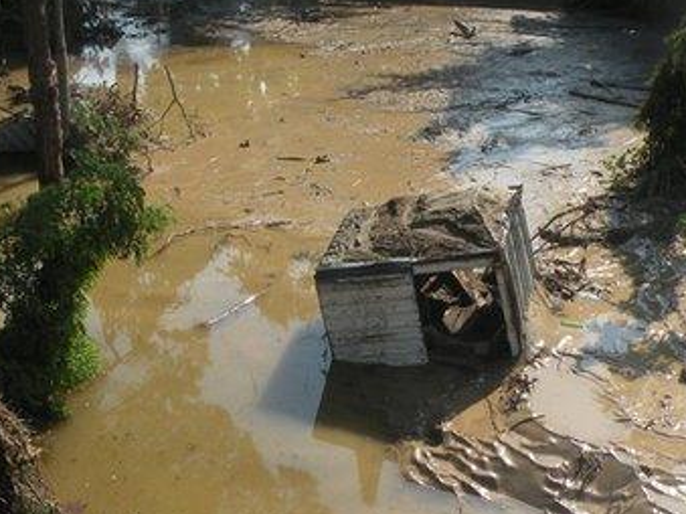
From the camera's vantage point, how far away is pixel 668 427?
7.55 meters

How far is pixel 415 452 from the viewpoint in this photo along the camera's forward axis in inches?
298

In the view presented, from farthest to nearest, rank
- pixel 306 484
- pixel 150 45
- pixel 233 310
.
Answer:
pixel 150 45 → pixel 233 310 → pixel 306 484

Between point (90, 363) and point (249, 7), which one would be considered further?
point (249, 7)

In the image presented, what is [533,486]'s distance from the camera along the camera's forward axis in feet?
23.3

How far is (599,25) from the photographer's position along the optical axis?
64.5 ft

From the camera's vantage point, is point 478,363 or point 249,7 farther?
point 249,7

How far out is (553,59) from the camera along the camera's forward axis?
1744 centimetres

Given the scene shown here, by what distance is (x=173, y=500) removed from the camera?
7.37m

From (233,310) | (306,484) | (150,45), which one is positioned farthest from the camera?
(150,45)

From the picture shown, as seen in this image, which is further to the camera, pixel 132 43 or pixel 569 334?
pixel 132 43

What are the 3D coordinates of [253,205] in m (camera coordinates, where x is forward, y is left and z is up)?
(11.84, 1.03, 0.60)

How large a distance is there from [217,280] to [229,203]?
1792 mm

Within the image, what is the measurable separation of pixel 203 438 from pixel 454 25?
1372cm

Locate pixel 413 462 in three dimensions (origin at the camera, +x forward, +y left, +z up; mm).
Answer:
(7484, -528, -1528)

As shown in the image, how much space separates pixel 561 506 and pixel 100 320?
4888 mm

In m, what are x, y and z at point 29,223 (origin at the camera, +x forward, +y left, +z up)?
(7.66, 2.31, 0.25)

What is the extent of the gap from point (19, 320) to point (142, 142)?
5.95 metres

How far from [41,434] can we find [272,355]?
2.04 m

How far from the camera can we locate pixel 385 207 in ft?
29.7

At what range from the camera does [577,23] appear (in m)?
19.9

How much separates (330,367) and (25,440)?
13.4ft

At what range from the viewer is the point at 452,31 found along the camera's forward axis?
19641 millimetres
